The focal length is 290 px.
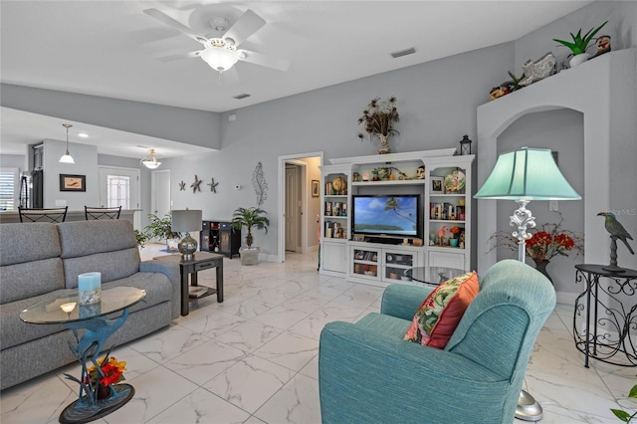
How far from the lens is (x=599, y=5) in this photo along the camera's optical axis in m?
2.92

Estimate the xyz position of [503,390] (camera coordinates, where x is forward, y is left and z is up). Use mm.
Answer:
(1026, -656, -635)

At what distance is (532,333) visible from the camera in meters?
1.06

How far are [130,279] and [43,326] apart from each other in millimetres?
821

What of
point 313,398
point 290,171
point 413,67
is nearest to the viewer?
point 313,398

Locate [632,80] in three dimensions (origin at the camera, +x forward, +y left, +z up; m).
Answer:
(2.45, -2.66, 1.12)

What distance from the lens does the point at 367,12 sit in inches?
118

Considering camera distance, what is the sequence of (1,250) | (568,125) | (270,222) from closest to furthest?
(1,250) < (568,125) < (270,222)

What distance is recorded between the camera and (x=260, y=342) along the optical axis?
2.57m

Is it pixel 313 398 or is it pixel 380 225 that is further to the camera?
pixel 380 225

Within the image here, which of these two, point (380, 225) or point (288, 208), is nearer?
point (380, 225)

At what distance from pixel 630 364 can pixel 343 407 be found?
2.51m

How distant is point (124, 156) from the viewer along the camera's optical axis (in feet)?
26.8

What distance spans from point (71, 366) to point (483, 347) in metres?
2.80

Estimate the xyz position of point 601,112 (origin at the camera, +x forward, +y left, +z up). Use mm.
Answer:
(2564, -2515, 880)

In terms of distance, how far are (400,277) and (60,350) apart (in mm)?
3716

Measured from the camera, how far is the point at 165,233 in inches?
270

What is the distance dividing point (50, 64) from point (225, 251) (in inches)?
163

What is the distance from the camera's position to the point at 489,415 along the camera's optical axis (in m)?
1.04

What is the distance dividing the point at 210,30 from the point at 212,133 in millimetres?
3853

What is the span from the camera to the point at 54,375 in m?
2.09

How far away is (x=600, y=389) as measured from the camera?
6.43ft

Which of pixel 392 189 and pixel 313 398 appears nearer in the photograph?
pixel 313 398
